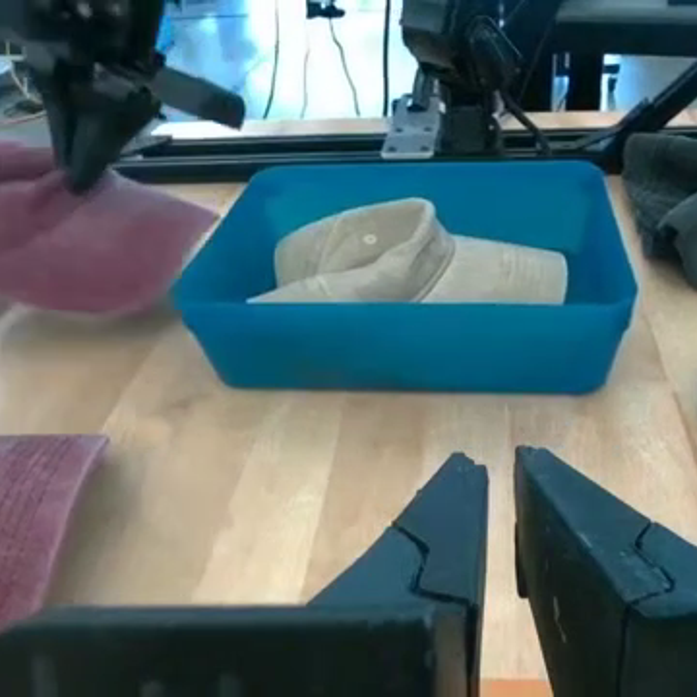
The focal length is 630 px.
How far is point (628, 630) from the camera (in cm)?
5.8
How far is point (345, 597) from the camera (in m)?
0.058
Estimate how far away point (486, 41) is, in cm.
53.7
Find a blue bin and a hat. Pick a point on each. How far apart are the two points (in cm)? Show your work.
Blue bin: at (483, 347), depth ≈ 33.4 cm
Hat: at (405, 248), depth ≈ 36.5 cm
Gap across the image ≈ 7.2 cm
Depth gap = 36.5 - 33.4 = 3.1 cm
Straight-line distance = √(gap across the image² + depth gap²) = √(7.2² + 3.1²) = 7.8 cm
